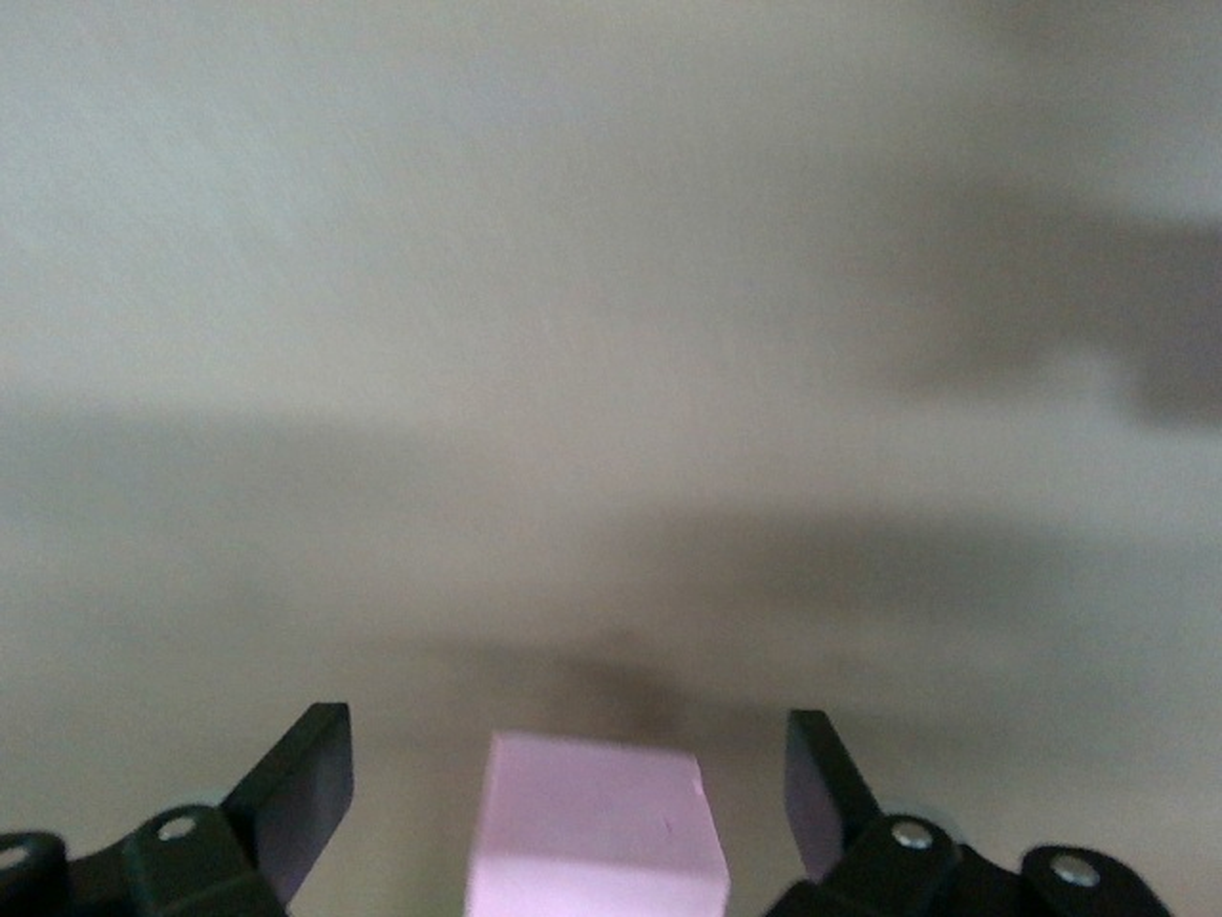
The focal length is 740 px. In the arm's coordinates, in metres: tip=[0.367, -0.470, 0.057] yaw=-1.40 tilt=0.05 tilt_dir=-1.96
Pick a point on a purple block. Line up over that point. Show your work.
Purple block: pixel (596, 830)
Going straight down, the gripper lands at: (573, 646)
Error right in the picture ≈ 0.006 m
Error up in the picture ≈ -0.018 m
Picture right, in the arm's axes = (cos(yaw), sin(yaw)) = (cos(-1.40), sin(-1.40)) = (0.170, -0.985)
Picture up, in the arm's axes = (-sin(yaw), cos(yaw)) = (0.985, 0.170)
Move = error right × picture right + error up × picture up = 0.006 × (0.170, -0.985) + (-0.018) × (0.985, 0.170) = (-0.017, -0.009) m
Target = tip + move = (0.367, -0.470) + (-0.017, -0.009) = (0.350, -0.479) m
Distance to move = √((-0.017)² + (-0.009)²) = 0.019 m
Lined up already (within 0.02 m)? 0.019 < 0.02, so yes
